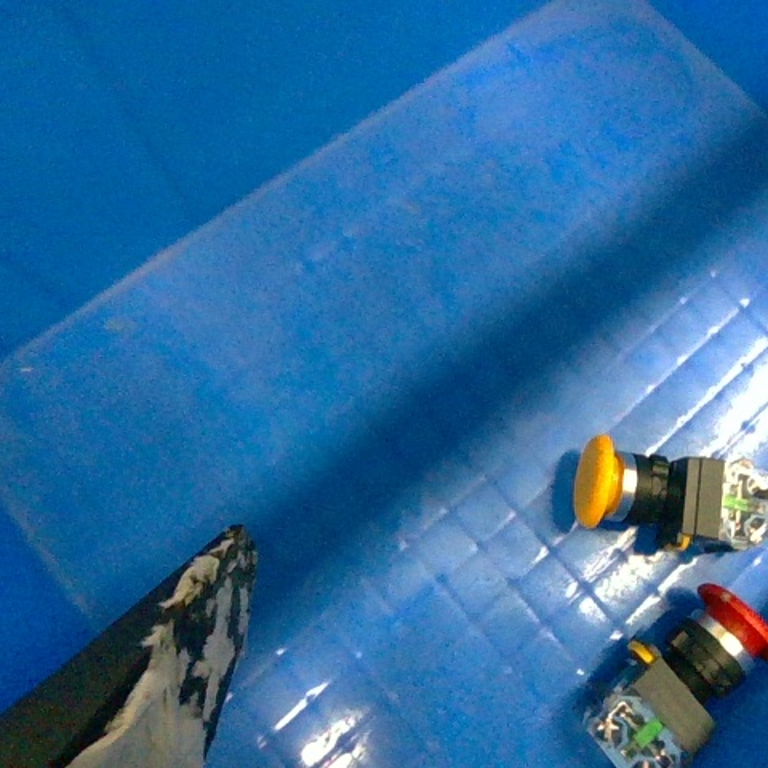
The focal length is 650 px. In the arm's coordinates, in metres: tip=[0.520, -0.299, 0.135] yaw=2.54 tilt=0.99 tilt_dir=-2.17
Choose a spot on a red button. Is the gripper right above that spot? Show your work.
Red button: at (730, 626)
Going straight down, the gripper lands at: (507, 648)
Offset right in the image: about 0.083 m
Offset up in the image: about 0.005 m
Image right, in the arm's axes = (cos(yaw), sin(yaw)) = (cos(2.54), sin(2.54)) = (-0.824, 0.566)
Image up, in the arm's axes = (-sin(yaw), cos(yaw)) = (-0.566, -0.824)
Move = offset right * image right + offset up * image up = 0.083 * (-0.824, 0.566) + 0.005 * (-0.566, -0.824) = (-0.071, 0.043) m
New position = tip + move = (0.520, -0.299) + (-0.071, 0.043) = (0.449, -0.256) m
Length of the move = sqrt((-0.071)^2 + 0.043^2) = 0.083 m
Lined up (within 0.02 m)? 0.083 >= 0.02, so no
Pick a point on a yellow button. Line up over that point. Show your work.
Yellow button: at (610, 484)
Going straight down, the gripper lands at: (507, 648)
Offset right in the image: about 0.041 m
Offset up in the image: about 0.056 m
Image right, in the arm's axes = (cos(yaw), sin(yaw)) = (cos(2.54), sin(2.54)) = (-0.824, 0.566)
Image up, in the arm's axes = (-sin(yaw), cos(yaw)) = (-0.566, -0.824)
Move = offset right * image right + offset up * image up = 0.041 * (-0.824, 0.566) + 0.056 * (-0.566, -0.824) = (-0.065, -0.023) m
New position = tip + move = (0.520, -0.299) + (-0.065, -0.023) = (0.455, -0.322) m
Length of the move = sqrt((-0.065)^2 + (-0.023)^2) = 0.069 m
Lined up to begin with (within 0.02 m)? 0.069 >= 0.02, so no
